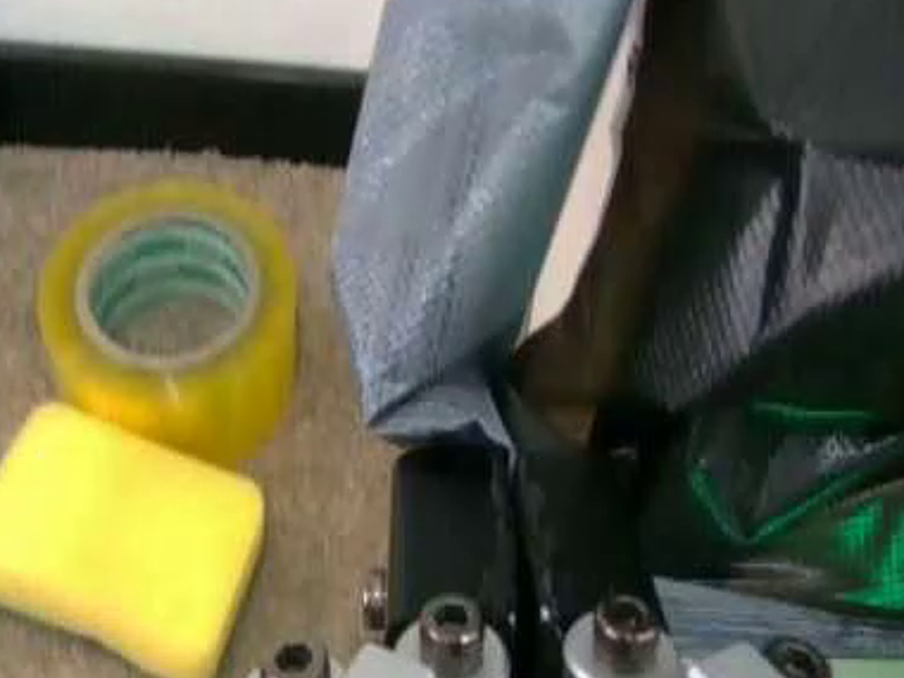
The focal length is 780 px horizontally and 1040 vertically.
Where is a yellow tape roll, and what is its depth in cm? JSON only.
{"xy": [174, 241], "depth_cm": 41.1}
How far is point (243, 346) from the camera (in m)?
0.37
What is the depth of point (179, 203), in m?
0.41
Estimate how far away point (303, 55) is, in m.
0.47
